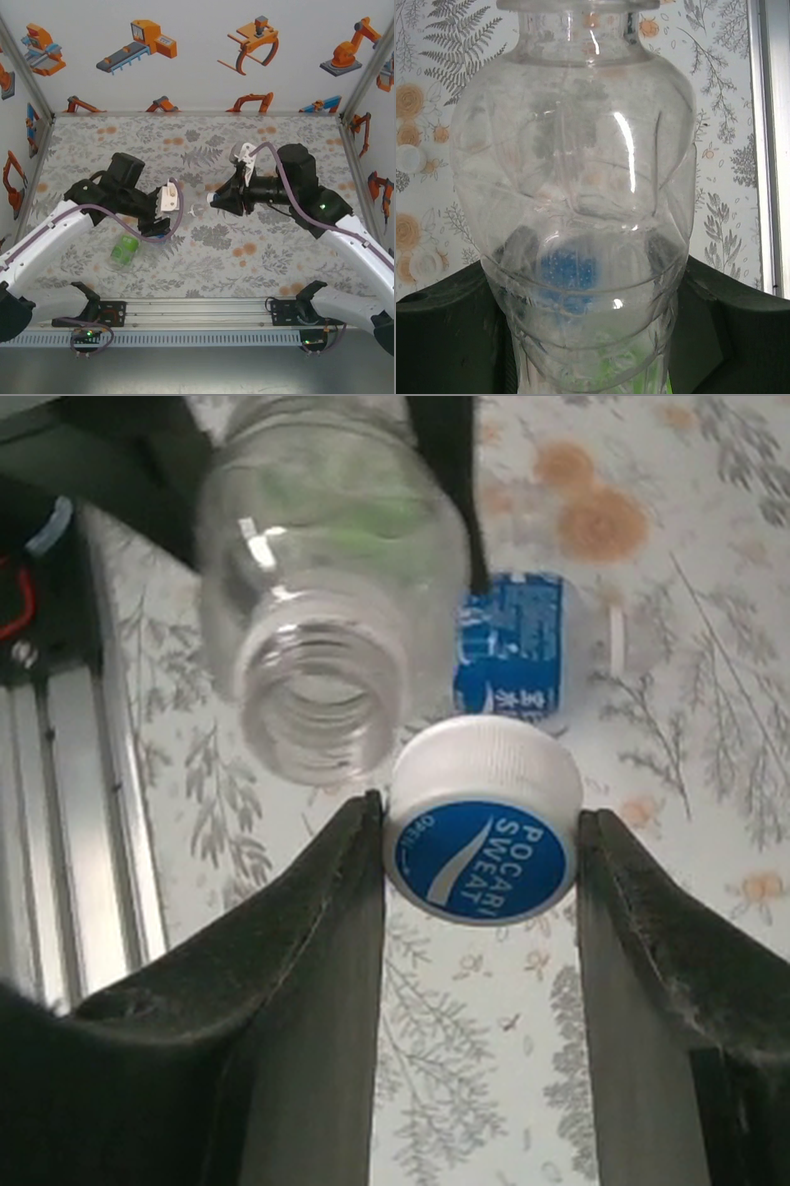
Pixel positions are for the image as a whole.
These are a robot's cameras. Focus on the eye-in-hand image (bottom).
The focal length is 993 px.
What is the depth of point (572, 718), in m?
0.466
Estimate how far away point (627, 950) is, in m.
0.095
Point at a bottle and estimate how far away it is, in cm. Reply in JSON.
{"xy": [331, 568], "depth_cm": 17.8}
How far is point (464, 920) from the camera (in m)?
0.098
